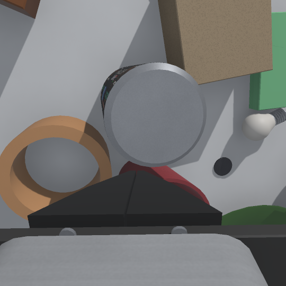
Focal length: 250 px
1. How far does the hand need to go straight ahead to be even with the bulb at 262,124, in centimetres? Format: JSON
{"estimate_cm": 14.6}
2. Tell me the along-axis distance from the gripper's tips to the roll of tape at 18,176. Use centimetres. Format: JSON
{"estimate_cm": 9.4}
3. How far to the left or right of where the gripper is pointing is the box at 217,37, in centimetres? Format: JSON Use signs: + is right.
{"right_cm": 6.5}
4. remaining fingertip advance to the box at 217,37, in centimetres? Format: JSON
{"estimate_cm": 11.2}
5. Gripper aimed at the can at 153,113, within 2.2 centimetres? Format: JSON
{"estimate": false}
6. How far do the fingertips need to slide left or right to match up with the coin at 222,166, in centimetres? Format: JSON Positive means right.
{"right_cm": 9.5}
